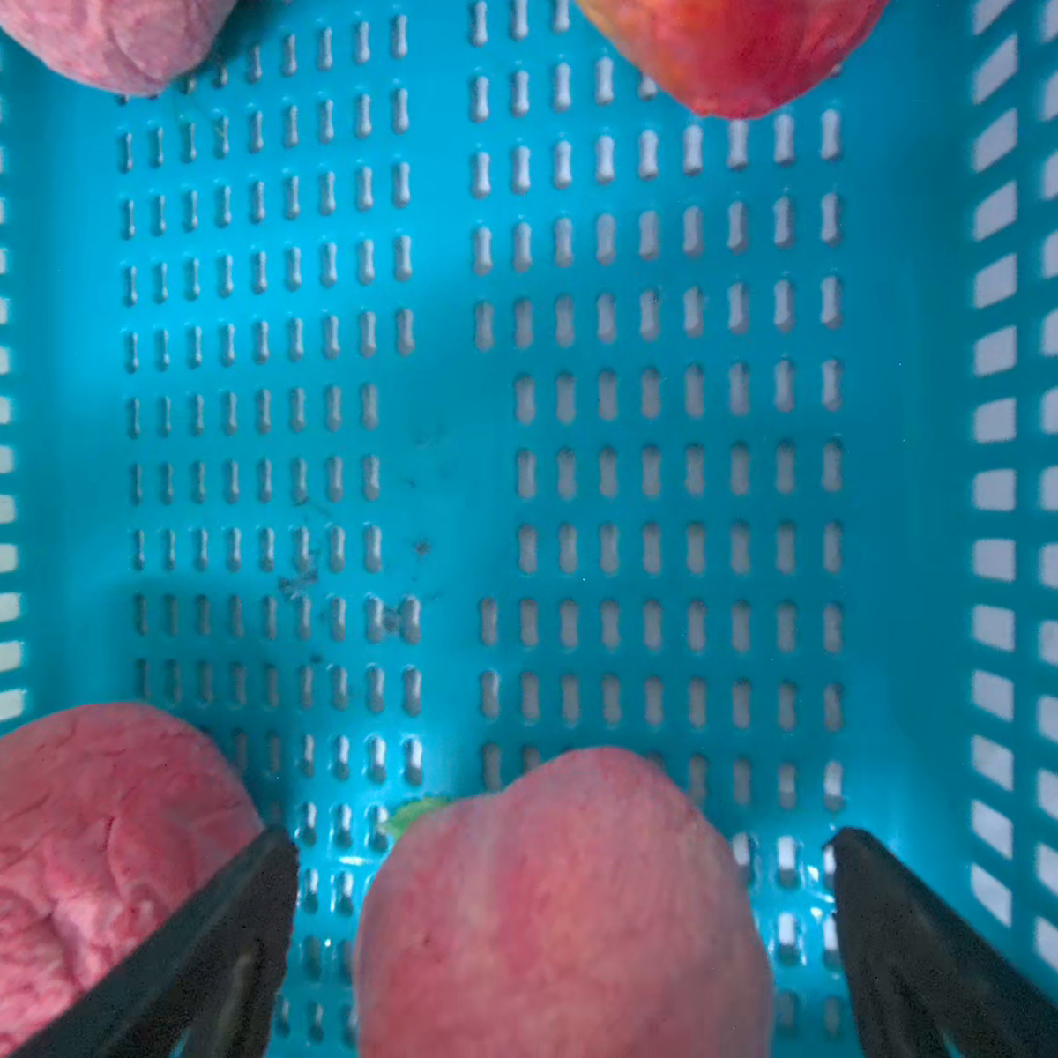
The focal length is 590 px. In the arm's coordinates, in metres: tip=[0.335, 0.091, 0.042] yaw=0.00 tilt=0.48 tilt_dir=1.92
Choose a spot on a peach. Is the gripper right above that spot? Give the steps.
Peach: pixel (564, 915)
Where the gripper would land: (559, 863)
Offset right in the image ≈ 0.003 m
Offset up in the image ≈ 0.001 m
Image right, in the arm's axes = (cos(yaw), sin(yaw)) = (cos(0.00), sin(0.00)) = (1.000, 0.000)
Image up, in the arm's axes = (-sin(yaw), cos(yaw)) = (0.000, 1.000)
Move = offset right × image right + offset up × image up = 0.003 × (1.000, 0.000) + 0.001 × (0.000, 1.000) = (0.003, 0.001) m
New position = tip + move = (0.335, 0.091) + (0.003, 0.001) = (0.338, 0.092) m
Distance to move = √(0.003² + 0.001²) = 0.003 m
Lined up (within 0.02 m)? 0.003 < 0.02, so yes
